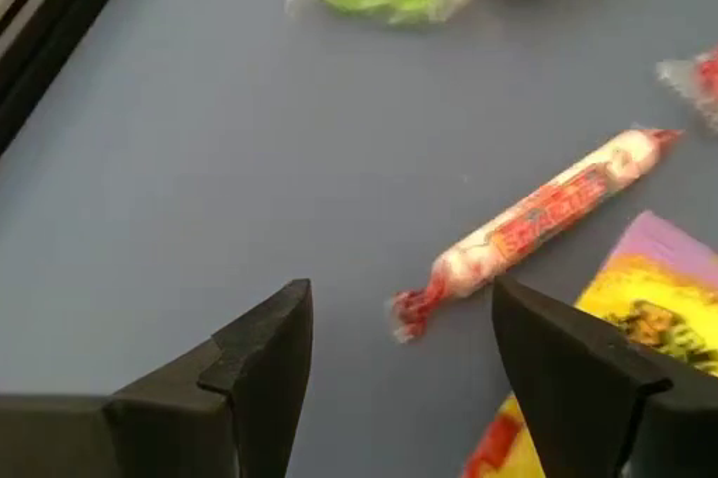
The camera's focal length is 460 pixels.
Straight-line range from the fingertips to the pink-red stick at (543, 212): 4.1 centimeters.
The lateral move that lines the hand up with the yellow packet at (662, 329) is 5.4 centimeters to the right.
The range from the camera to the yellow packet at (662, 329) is 9.7 centimeters.
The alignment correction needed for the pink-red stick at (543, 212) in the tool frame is 3.4 centimeters to the right and 2.1 centimeters up.
